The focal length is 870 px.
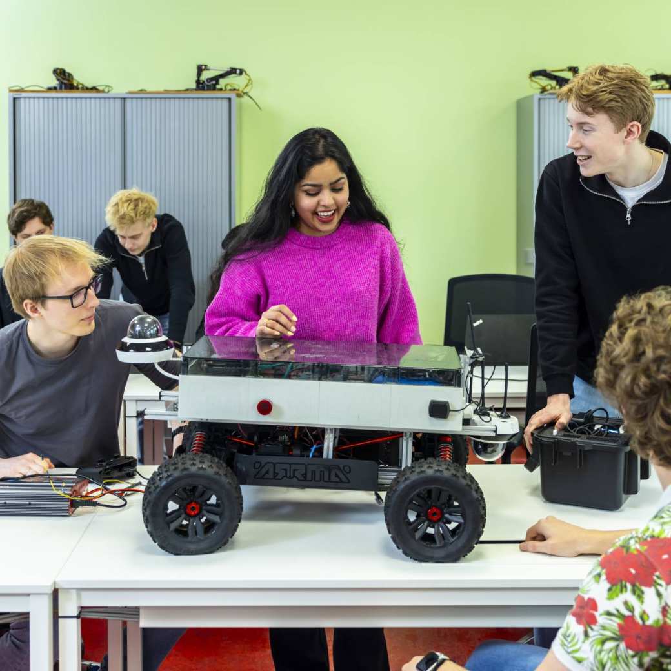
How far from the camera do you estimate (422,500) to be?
1503mm

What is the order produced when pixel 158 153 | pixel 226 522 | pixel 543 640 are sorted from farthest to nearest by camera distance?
pixel 158 153, pixel 543 640, pixel 226 522

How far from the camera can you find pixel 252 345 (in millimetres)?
1734

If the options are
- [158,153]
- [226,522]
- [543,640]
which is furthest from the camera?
[158,153]

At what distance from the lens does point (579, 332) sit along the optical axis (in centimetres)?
213

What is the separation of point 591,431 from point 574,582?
422 millimetres

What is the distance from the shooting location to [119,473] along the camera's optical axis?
6.29ft

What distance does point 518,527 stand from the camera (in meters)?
1.68

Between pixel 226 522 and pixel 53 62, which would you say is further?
pixel 53 62

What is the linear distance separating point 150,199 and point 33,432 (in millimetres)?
2119

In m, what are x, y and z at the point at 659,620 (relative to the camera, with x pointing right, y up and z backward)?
(0.33, -0.29, -0.88)

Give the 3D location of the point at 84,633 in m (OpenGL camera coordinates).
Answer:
(-0.73, -0.86, -2.51)

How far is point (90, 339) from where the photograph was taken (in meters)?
2.08

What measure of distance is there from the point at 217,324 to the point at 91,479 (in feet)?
1.48

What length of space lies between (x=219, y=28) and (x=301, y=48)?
48 centimetres

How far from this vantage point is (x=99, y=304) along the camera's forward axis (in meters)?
2.17

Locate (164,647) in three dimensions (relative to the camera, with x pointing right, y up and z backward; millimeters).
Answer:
(-367, -670, -1869)

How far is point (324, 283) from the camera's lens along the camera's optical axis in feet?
6.58

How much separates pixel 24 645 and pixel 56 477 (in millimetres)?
337

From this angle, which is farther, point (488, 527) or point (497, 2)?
point (497, 2)

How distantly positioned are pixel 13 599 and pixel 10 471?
452 millimetres

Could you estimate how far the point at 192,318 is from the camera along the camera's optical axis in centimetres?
472
